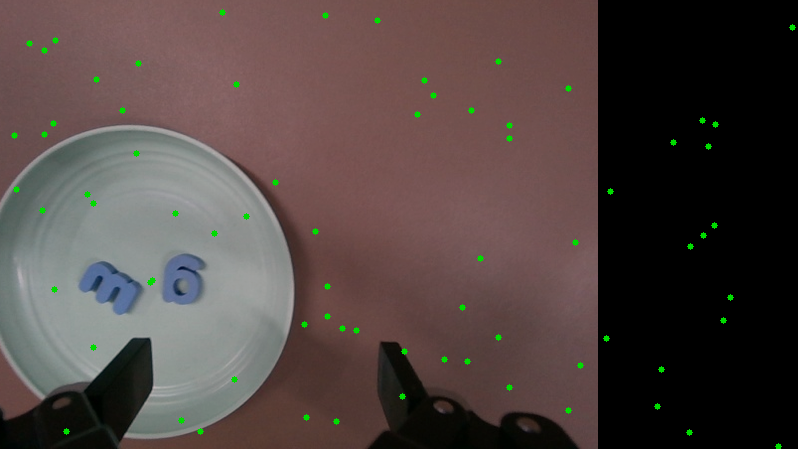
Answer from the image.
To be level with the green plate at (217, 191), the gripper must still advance 9 centimeters.
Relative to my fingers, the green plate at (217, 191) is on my left.
